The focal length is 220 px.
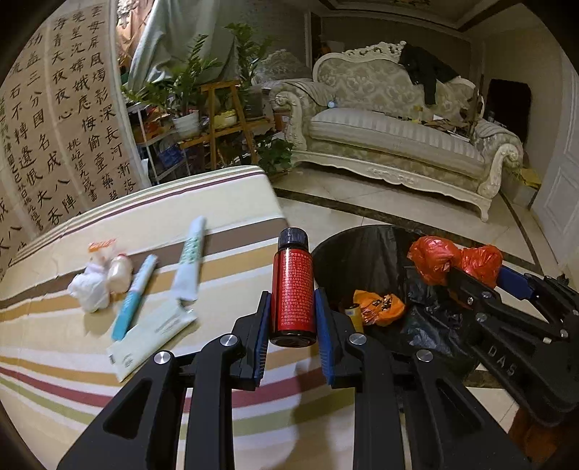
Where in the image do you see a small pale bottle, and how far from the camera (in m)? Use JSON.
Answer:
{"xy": [118, 276], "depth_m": 0.162}

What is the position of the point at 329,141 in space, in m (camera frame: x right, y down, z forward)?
(0.255, -0.699, 1.400)

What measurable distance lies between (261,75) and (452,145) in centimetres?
246.8

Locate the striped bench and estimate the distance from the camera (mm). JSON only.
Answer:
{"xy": [224, 202], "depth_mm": 271}

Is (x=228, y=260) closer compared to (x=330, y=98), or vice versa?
(x=228, y=260)

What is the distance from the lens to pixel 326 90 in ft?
5.091

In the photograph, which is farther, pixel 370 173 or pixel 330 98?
pixel 330 98

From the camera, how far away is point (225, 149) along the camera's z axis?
4.010 ft

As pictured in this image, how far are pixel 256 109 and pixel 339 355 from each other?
1361 millimetres

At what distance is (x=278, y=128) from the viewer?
2502 millimetres

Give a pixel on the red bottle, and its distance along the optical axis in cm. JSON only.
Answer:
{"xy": [292, 289], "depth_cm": 10.8}

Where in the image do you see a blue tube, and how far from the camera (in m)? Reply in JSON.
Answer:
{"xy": [134, 296], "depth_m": 0.160}

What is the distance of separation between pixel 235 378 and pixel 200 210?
238mm

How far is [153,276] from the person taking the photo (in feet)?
0.614

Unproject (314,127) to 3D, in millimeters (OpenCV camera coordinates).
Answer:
(147, -784, 1349)

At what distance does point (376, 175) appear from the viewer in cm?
141.3

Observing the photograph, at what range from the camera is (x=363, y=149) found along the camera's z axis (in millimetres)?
1336

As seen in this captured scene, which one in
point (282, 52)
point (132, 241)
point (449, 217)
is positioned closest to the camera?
point (132, 241)

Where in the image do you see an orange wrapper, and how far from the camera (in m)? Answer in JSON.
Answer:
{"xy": [378, 307], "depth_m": 0.305}

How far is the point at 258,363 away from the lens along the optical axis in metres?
0.071

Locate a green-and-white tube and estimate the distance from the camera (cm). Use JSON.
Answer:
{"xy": [190, 264], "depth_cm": 18.5}

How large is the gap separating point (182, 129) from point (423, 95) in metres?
1.827

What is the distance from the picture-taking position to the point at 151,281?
0.182 m
